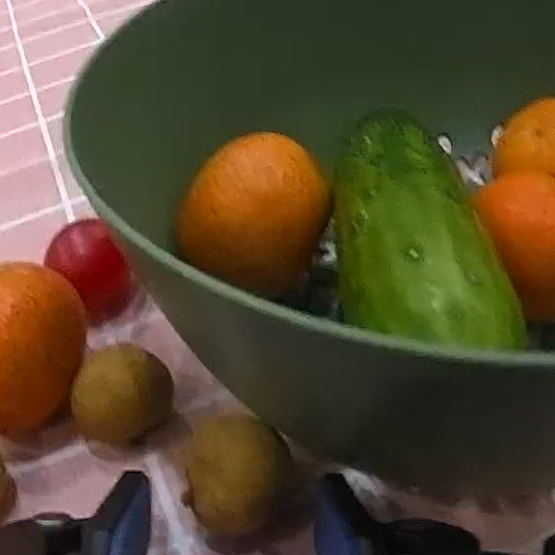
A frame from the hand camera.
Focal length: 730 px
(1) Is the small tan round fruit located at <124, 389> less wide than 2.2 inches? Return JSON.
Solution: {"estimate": true}
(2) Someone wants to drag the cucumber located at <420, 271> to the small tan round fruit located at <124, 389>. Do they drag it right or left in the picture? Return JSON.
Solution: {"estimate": "left"}
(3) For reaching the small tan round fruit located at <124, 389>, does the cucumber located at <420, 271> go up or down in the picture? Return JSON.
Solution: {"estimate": "down"}
